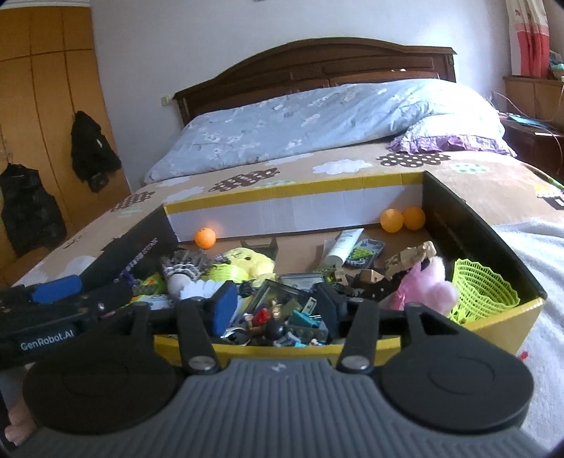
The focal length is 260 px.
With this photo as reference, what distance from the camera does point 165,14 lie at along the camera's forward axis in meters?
1.539

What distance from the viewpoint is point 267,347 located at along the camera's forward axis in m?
0.139

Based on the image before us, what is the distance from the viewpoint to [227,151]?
4.111 feet

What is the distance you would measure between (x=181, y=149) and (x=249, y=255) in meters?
1.258

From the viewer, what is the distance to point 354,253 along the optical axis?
361 mm

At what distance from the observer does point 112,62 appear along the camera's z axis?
1.821 meters

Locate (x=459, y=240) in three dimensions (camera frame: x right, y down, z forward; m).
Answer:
(0.220, 0.021, 0.266)

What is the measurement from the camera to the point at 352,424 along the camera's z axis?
0.121 feet

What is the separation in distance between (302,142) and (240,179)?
1.114 feet

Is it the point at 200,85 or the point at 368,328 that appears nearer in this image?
the point at 368,328

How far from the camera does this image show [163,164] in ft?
4.436

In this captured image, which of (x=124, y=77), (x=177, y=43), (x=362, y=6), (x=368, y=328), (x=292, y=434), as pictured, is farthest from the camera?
(x=124, y=77)

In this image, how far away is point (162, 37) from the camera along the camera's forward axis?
5.426 ft

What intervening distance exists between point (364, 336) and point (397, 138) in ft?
3.518

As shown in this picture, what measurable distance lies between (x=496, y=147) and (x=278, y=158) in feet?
3.063

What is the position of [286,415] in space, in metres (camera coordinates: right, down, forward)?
(0.001, 0.037, 0.040)

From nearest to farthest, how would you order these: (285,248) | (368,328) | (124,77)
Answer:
(368,328) → (285,248) → (124,77)

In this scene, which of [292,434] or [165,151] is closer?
[292,434]

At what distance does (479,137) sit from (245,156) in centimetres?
103.4

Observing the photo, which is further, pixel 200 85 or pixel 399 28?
pixel 200 85

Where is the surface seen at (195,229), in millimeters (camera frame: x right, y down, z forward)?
(-168, 12, 510)

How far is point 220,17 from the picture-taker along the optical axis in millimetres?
1518

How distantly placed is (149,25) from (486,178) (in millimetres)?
2585
